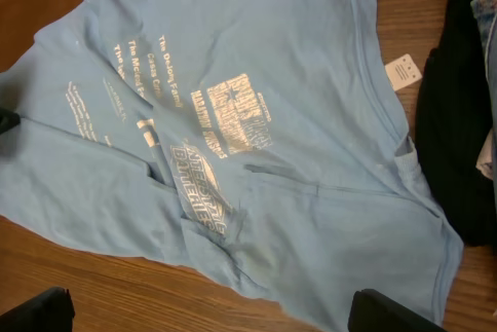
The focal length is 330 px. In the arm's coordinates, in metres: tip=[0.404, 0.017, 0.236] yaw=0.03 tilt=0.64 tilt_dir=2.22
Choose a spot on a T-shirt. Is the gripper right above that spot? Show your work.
T-shirt: pixel (207, 153)
Where the gripper would land: (313, 238)
Gap right in the picture ≈ -0.112 m
Gap up in the picture ≈ 0.089 m
Picture right, in the arm's axes = (cos(yaw), sin(yaw)) = (cos(0.03), sin(0.03)) = (1.000, 0.030)
Picture up, in the arm's axes = (-sin(yaw), cos(yaw)) = (-0.030, 1.000)
Move = gap right · picture right + gap up · picture up = -0.112 · (1.000, 0.030) + 0.089 · (-0.030, 1.000) = (-0.115, 0.086) m
Target = tip + move = (0.404, 0.017) + (-0.115, 0.086) = (0.289, 0.103) m
Distance to move = √((-0.115)² + 0.086²) = 0.144 m
Lined up (within 0.02 m)? 0.144 ≥ 0.02, so no
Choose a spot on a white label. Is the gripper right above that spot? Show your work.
White label: pixel (404, 73)
Where the gripper would land: (313, 238)
Gap right in the picture ≈ 0.082 m
Gap up in the picture ≈ 0.150 m
Picture right, in the arm's axes = (cos(yaw), sin(yaw)) = (cos(0.03), sin(0.03)) = (1.000, 0.030)
Picture up, in the arm's axes = (-sin(yaw), cos(yaw)) = (-0.030, 1.000)
Move = gap right · picture right + gap up · picture up = 0.082 · (1.000, 0.030) + 0.150 · (-0.030, 1.000) = (0.077, 0.152) m
Target = tip + move = (0.404, 0.017) + (0.077, 0.152) = (0.481, 0.169) m
Distance to move = √(0.077² + 0.152²) = 0.170 m
Lined up (within 0.02 m)? 0.170 ≥ 0.02, so no
